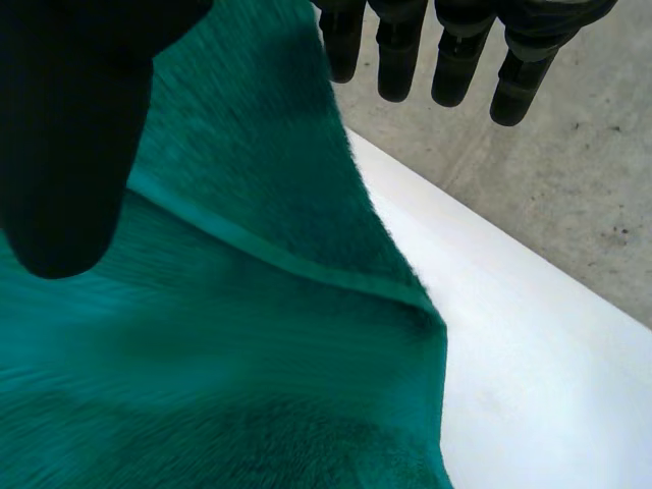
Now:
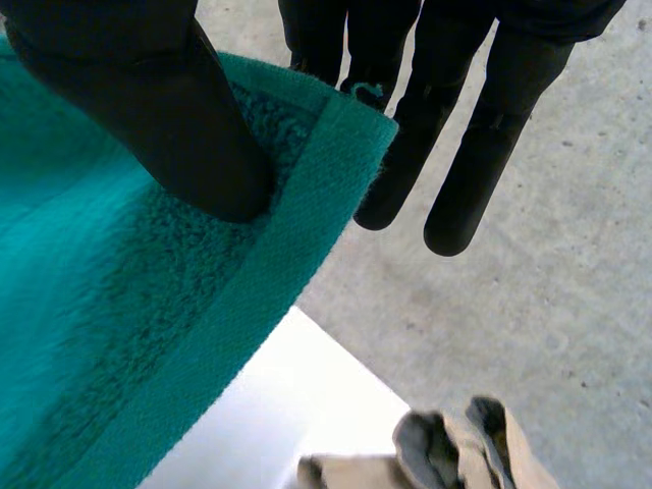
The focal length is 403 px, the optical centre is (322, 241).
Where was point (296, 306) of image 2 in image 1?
[608, 302]
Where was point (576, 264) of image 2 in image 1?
out of view
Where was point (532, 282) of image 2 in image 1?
out of view
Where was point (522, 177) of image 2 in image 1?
out of view
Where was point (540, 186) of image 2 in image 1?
out of view
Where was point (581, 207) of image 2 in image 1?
out of view
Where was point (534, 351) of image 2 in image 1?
out of view
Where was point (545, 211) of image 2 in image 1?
out of view
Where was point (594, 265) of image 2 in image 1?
out of view
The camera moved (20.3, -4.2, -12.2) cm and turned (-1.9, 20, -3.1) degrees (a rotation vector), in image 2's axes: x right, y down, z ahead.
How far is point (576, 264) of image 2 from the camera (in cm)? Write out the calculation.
In image 1: out of view, so can't triangulate
Estimated depth: about 54.8 cm
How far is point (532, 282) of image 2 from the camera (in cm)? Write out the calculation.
In image 1: out of view, so can't triangulate
Estimated depth: about 57.1 cm
